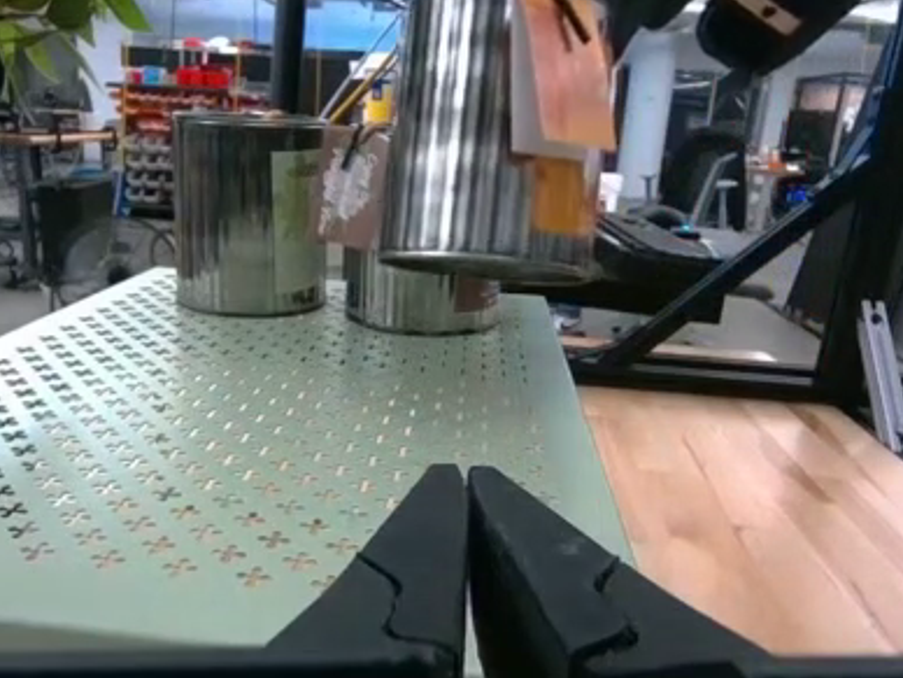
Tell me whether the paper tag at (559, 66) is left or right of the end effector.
My answer: right.
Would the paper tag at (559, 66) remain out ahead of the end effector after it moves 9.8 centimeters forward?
Yes.
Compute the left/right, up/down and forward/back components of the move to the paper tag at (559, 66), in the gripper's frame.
Move 3.9 centimeters right, 6.3 centimeters up and 15.6 centimeters forward.
